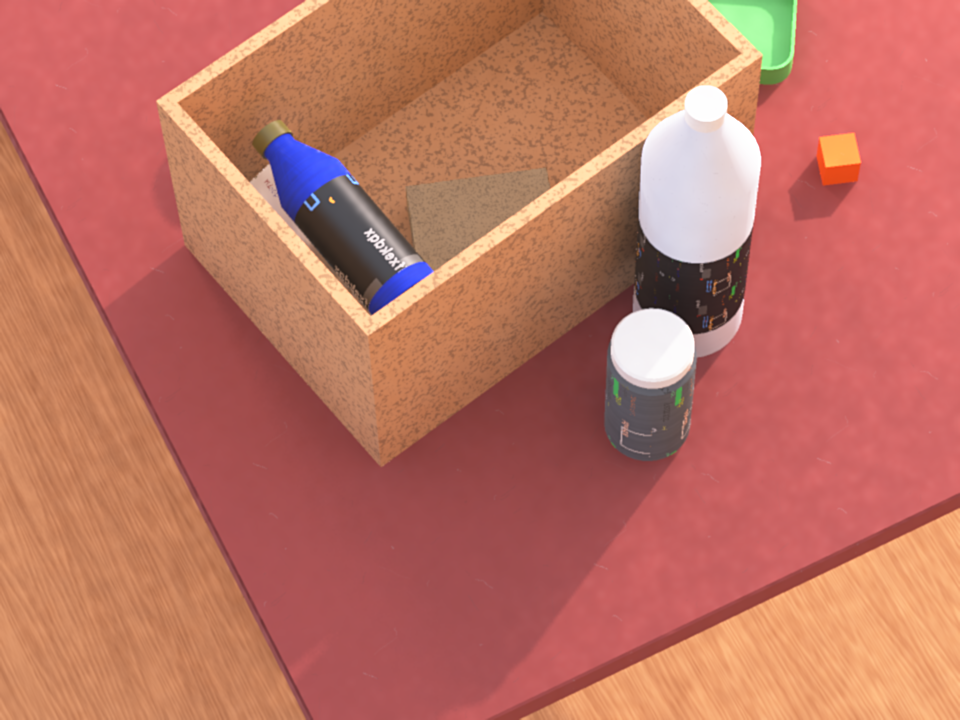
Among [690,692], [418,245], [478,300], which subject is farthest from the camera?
[690,692]

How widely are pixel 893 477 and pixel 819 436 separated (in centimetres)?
6.7

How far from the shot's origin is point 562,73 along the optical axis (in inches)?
104.24

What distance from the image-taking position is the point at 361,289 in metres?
2.39

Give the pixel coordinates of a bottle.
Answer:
(697, 218)

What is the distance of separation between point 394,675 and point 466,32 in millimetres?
555

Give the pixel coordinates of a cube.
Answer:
(838, 159)

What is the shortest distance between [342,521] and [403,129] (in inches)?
14.13

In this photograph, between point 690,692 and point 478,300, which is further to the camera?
point 690,692

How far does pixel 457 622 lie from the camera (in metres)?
2.42

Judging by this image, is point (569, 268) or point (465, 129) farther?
point (465, 129)

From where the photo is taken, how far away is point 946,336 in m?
2.53

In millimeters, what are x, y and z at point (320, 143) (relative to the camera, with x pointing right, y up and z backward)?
(-130, 177, -2583)

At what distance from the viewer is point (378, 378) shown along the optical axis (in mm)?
2357

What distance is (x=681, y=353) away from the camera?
2370 millimetres

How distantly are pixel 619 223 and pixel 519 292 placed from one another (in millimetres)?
100

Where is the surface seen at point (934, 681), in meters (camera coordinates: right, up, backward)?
(0.479, -0.339, -3.328)

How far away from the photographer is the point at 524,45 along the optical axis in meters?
2.66

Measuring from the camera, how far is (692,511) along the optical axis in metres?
2.46
